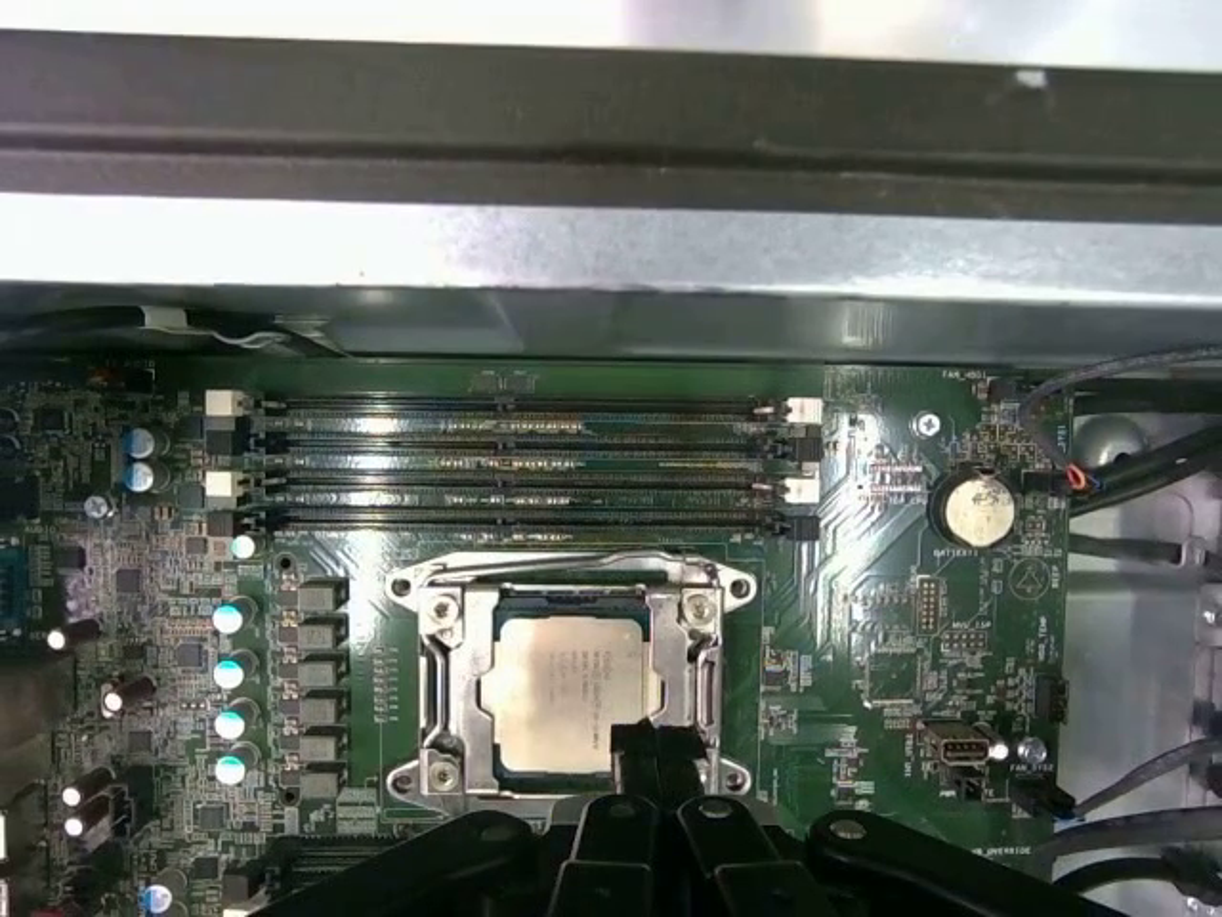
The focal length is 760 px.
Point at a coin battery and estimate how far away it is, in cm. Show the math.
Pixel: (976, 509)
Edges: (927, 508), (1016, 508)
Size in pixels = 1016 - 927 = 89 px
True size ≈ 2.4 cm
Depth = focal length × true size / size in pixels = 760 × 2.4 / 89 = 20.5 cm
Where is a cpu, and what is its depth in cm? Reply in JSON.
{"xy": [575, 690], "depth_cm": 20.8}
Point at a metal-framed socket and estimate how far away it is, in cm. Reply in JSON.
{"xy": [442, 661], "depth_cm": 20.9}
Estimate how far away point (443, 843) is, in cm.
10.5
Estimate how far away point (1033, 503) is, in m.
0.219
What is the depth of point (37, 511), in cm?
20.7
